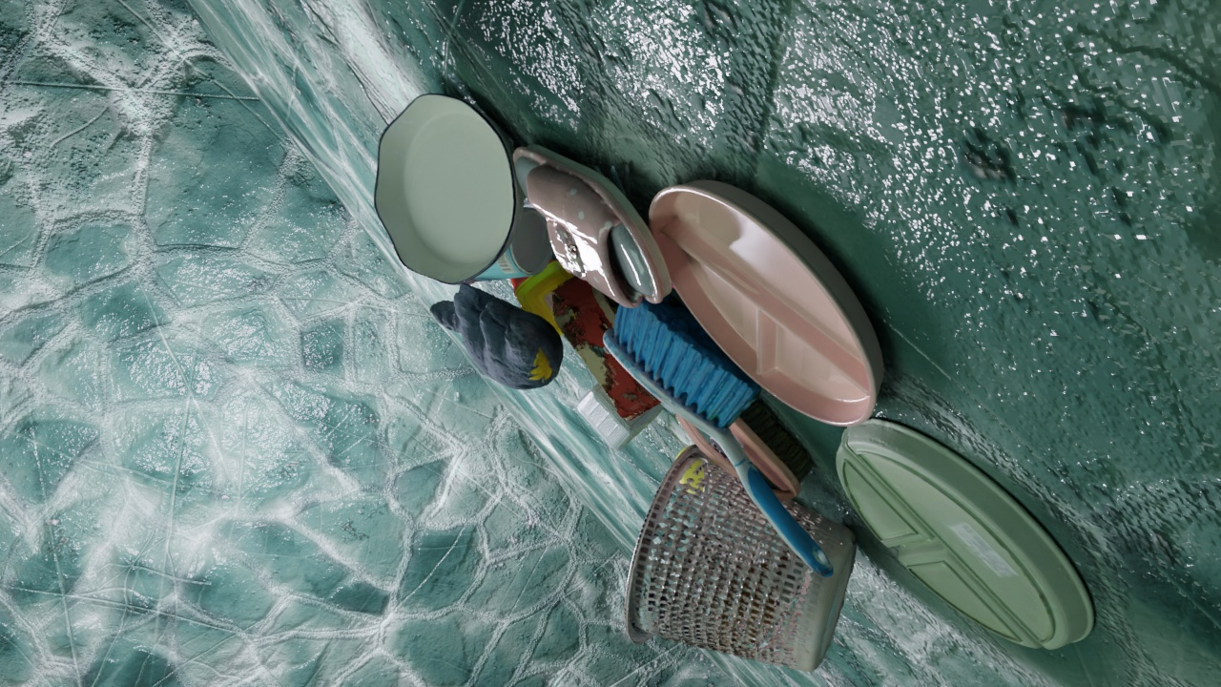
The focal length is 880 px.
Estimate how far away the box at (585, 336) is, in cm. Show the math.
Edge pixels: (562, 284), (648, 411)
True size across the line of sight ≈ 17.6 cm
Apparent size = √((648 - 562)² + (411 - 284)²) = 153 px
Distance = focal length × true size / apparent size = 880 × 17.6 / 153 = 101.2 cm
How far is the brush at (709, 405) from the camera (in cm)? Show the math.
Edge pixels: (606, 330), (831, 573)
True size across the line of sight ≈ 30.8 cm
Apparent size = √((831 - 606)² + (573 - 330)²) = 331 px
Distance = focal length × true size / apparent size = 880 × 30.8 / 331 = 81.9 cm
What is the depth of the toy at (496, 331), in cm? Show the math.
Edge pixels: (429, 309), (560, 369)
True size across the line of sight ≈ 17.0 cm
Apparent size = √((560 - 429)² + (369 - 309)²) = 144 px
Distance = focal length × true size / apparent size = 880 × 17.0 / 144 = 103.9 cm
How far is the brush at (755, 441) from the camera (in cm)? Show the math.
Edge pixels: (678, 418), (813, 466)
True size across the line of sight ≈ 14.3 cm
Apparent size = √((813 - 678)² + (466 - 418)²) = 143 px
Distance = focal length × true size / apparent size = 880 × 14.3 / 143 = 88.0 cm
